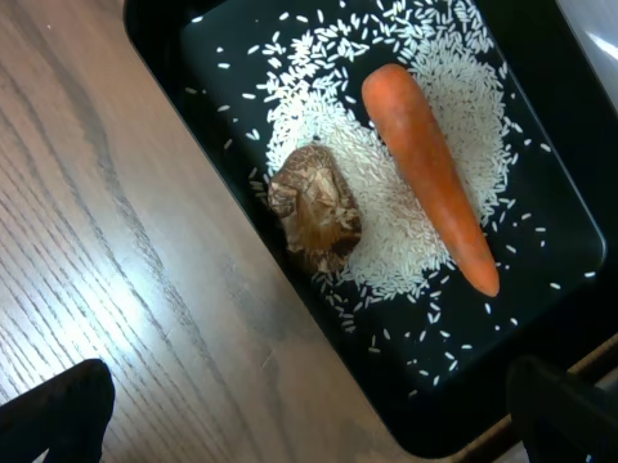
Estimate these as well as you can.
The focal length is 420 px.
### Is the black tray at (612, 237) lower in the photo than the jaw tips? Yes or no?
No

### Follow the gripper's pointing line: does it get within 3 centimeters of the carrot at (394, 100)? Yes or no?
No

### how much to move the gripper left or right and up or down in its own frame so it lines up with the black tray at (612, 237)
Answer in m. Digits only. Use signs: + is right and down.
(0.184, 0.042)

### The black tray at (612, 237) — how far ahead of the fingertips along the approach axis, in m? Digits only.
0.155

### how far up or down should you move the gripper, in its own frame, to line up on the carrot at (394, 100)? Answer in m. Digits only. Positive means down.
-0.039

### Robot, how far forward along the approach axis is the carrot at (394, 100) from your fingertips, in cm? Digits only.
14.5

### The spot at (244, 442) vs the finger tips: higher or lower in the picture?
Lower

